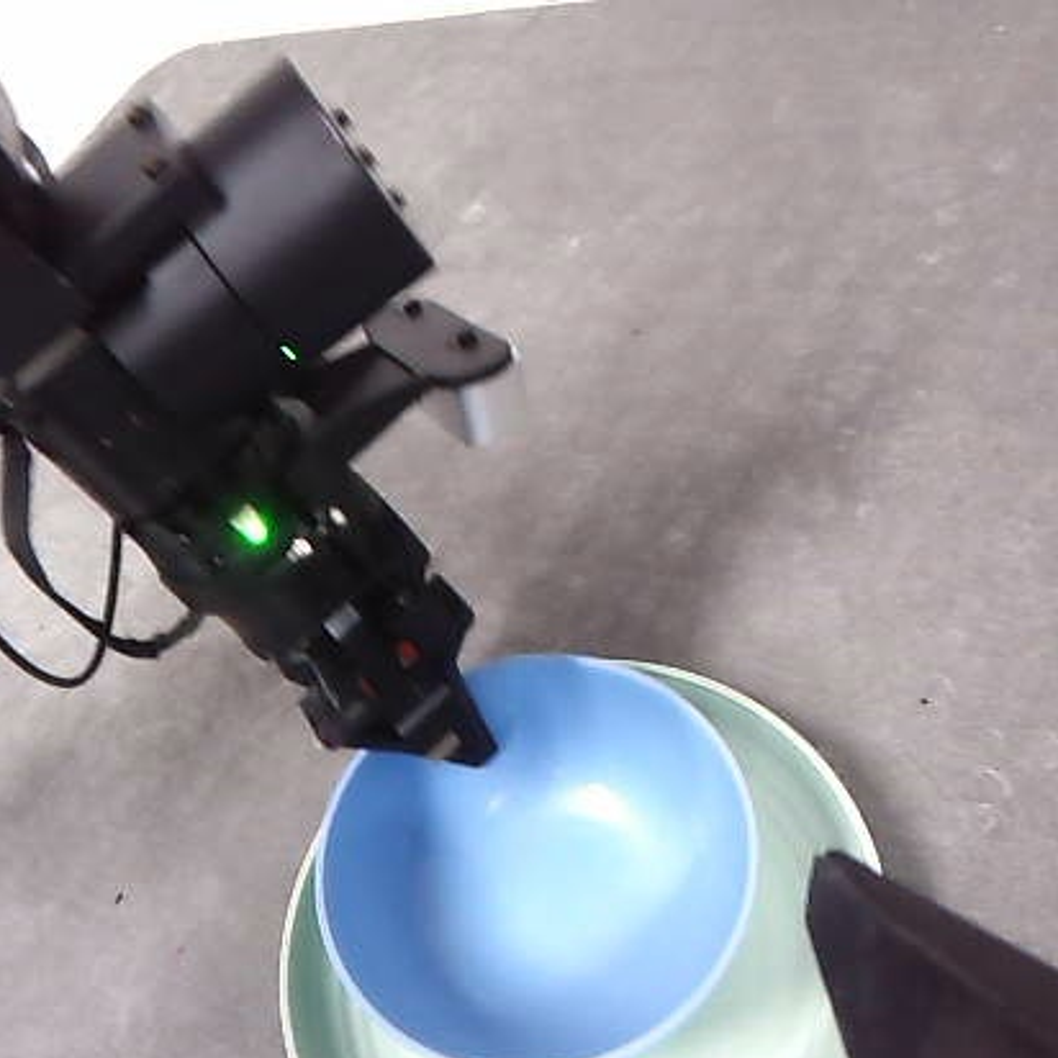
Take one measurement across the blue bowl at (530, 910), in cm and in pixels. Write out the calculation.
Physical span ≈ 13.3 cm
Edges: (363, 1003), (719, 742)
Apparent span = sqrt((719 - 363)^2 + (1003 - 742)^2) = 441 px
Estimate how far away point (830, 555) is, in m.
0.436
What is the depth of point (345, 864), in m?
0.377
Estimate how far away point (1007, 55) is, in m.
0.555
